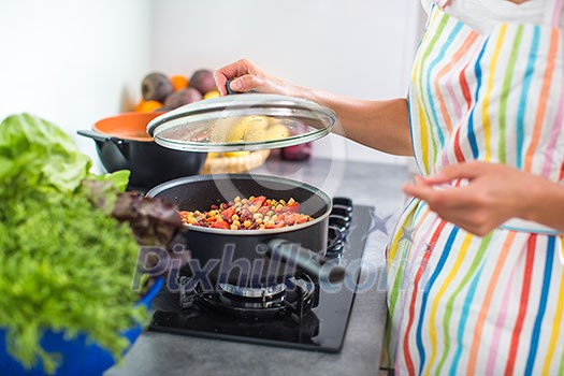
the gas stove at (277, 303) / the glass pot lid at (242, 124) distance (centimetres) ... 26
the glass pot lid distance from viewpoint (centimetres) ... 152
